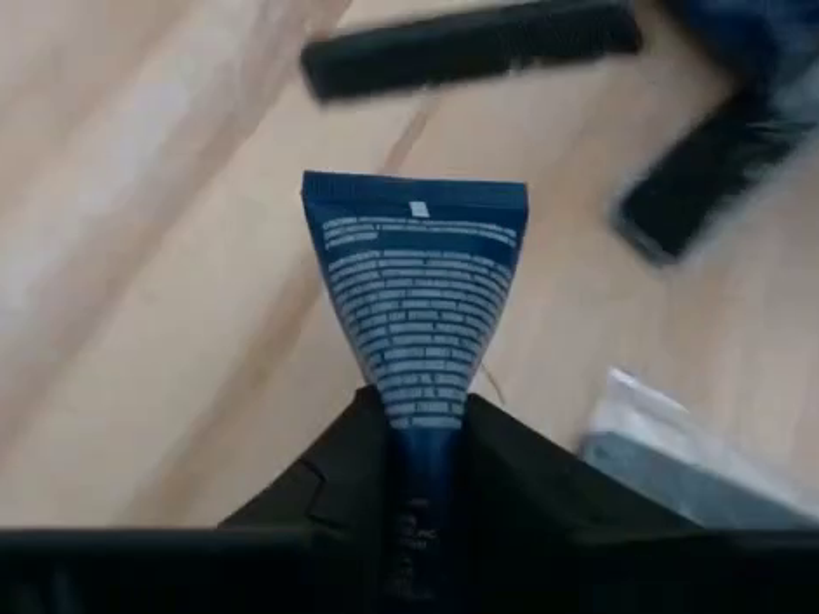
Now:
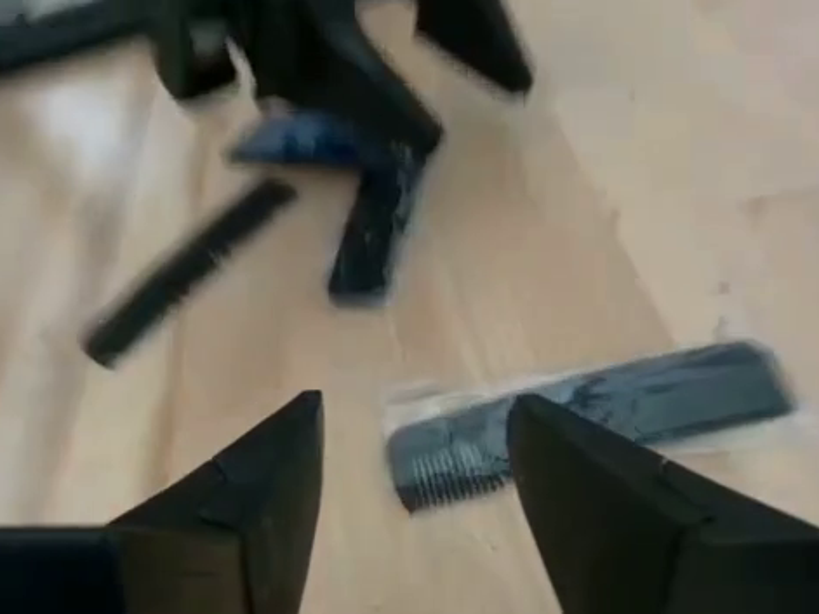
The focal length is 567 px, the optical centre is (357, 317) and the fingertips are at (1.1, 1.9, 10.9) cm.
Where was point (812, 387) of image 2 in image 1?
out of view
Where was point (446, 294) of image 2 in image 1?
[736, 312]
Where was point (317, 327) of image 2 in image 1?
[576, 240]
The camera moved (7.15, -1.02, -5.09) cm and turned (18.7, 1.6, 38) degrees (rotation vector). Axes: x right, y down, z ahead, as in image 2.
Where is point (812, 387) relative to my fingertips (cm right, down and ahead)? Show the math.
In image 1: out of view, so can't triangulate
Depth by eye ≈ 17.9 cm
Right of the camera ≈ 14.6 cm
Down from the camera ≈ 2.2 cm
Offset = (right, down, depth) − fingertips = (14.6, 2.2, 17.9) − (1.1, 1.9, 10.9) = (13.5, 0.3, 7.0) cm
Between the fingers? no
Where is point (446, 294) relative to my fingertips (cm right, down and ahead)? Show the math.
In image 1: (736, 312)
Lens distortion: small
Without the rotation = (736, 312) rotated by (-18.7, -1.6, -38) degrees = (685, 262)
Shift in x = 685 − 446 = 239 px
Pixels from centre = 685 − 357 = 328 px
Depth = (focal length × move right − pixels from centre × move ahead) / shift = (567 × 7.15 − 328 × (-5.09)) / 239 = (4054.05 − (-1669.52)) / 239 = 5723.57 / 239 = 23.9 cm
Right of the camera = (x − centre x) × depth / focal length = (446 − 357) × 23.9 / 567 = 3.8 cm
Down from the camera = (y − centre y) × depth / focal length = (294 − 317) × 23.9 / 567 = -1.0 cm
Offset = (right, down, depth) − fingertips = (3.8, -1.0, 23.9) − (1.1, 1.9, 10.9) = (2.7, -2.9, 13.0) cm
Between the fingers? no
